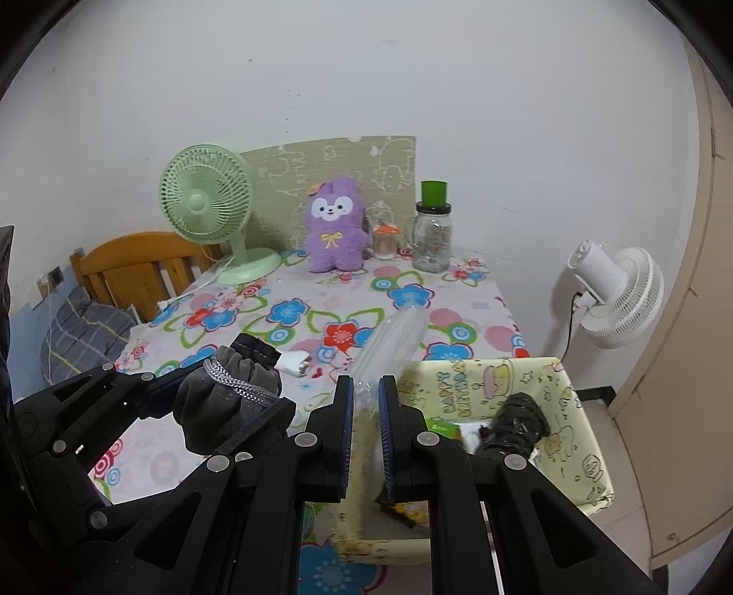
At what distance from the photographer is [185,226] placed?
0.48 meters

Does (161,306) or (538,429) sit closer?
(538,429)

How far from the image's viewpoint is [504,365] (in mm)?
229

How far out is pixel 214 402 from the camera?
0.11 m

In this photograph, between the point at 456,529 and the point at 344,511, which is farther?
the point at 344,511

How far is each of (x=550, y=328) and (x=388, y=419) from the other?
93.5 centimetres

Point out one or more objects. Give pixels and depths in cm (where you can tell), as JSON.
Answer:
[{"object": "long clear plastic bag", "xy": [394, 338]}, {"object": "purple plush toy", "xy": [336, 233], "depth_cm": 57.6}, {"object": "yellow-green fabric box", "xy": [582, 439], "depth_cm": 15.8}, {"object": "green desk fan", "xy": [206, 206], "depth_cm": 45.4}, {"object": "green lid", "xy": [434, 194], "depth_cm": 49.9}, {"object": "white fan", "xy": [614, 293]}]

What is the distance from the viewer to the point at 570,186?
0.54m

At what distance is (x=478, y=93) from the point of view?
46.0 centimetres

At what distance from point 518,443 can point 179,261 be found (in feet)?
3.14

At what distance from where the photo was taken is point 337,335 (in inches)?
16.92

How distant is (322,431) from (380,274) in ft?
1.68

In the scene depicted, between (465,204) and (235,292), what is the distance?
0.57 meters

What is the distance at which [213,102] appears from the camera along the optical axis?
0.50m

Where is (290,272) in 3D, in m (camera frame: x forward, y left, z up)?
(0.624, 0.168, 0.095)

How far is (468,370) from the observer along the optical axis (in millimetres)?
233

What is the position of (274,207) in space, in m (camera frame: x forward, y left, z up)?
(0.679, 0.236, 0.281)

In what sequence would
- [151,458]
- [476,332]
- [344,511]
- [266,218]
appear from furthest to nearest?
[266,218] > [476,332] > [151,458] > [344,511]
